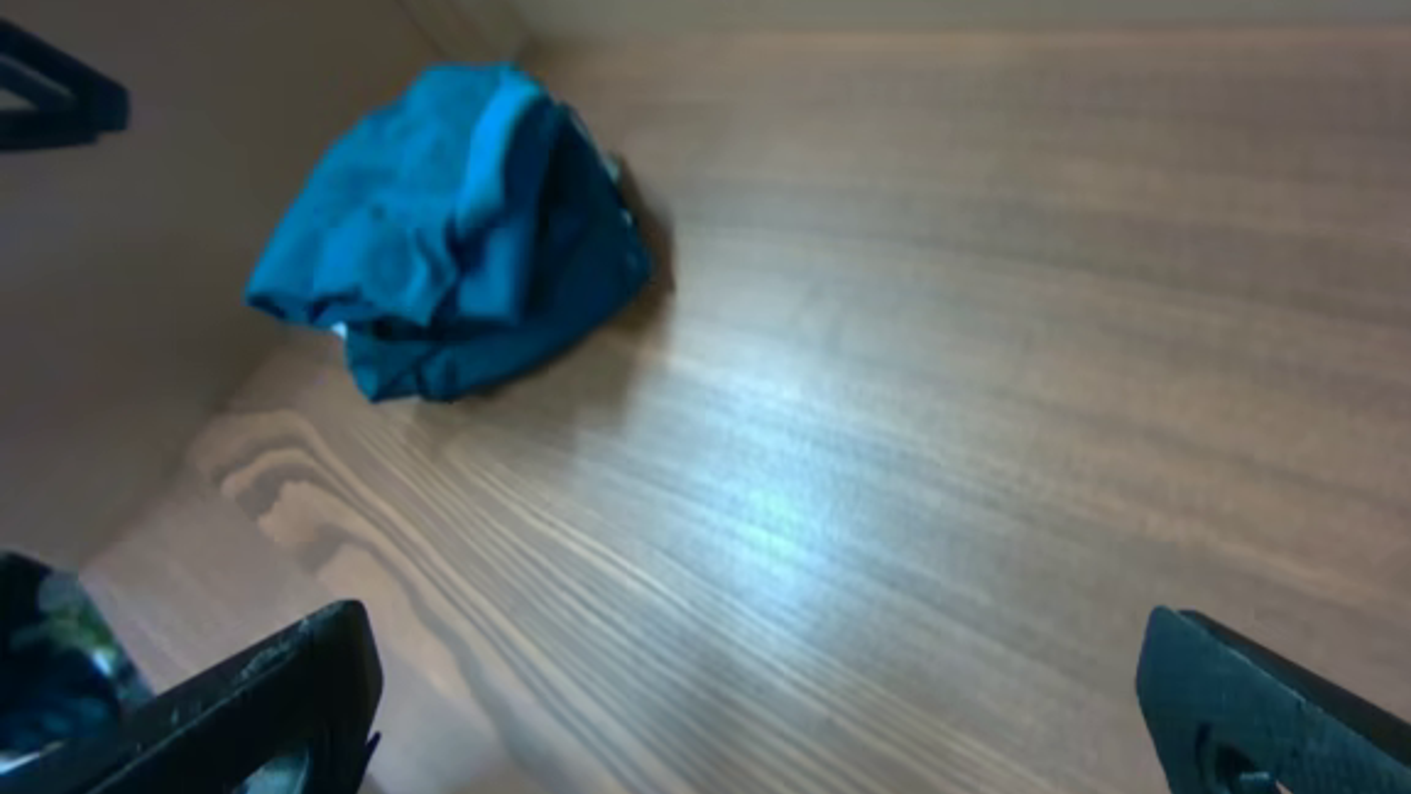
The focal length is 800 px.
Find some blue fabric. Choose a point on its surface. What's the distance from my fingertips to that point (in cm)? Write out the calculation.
Where the fingertips would meet: pixel (774, 645), depth ≈ 9.5 cm
Blue fabric: pixel (454, 246), depth ≈ 57.0 cm
Forward = object depth - fingertip depth = 57.0 - 9.5 = 47.5 cm
Right of the fingertips ≈ -23.1 cm
Down from the fingertips ≈ -11.2 cm
Straight-line distance = sqrt(forward^2 + right^2 + down^2) = sqrt(47.5^2 + (-23.1)^2 + (-11.2)^2) = 54.0 cm
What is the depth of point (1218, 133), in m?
0.51
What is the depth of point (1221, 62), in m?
0.54
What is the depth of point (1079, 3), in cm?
60.3
